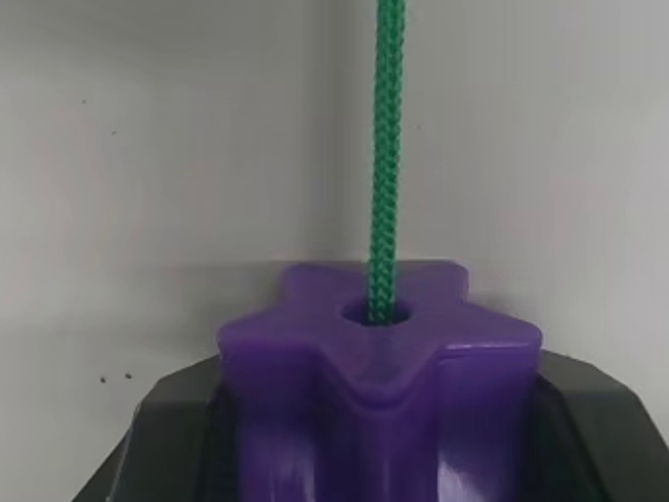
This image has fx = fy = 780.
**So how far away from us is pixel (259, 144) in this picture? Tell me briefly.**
About 9.5 cm.

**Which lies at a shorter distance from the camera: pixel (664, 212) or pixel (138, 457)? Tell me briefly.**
Pixel (138, 457), I think.

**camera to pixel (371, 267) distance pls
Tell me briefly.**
8.7 cm or so.

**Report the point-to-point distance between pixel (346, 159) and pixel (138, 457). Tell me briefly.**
Approximately 4.4 cm.

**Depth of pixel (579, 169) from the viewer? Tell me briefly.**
It's about 9.4 cm away.

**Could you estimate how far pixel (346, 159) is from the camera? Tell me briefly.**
9.5 cm from the camera.

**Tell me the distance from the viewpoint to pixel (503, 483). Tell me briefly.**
8.2 cm.

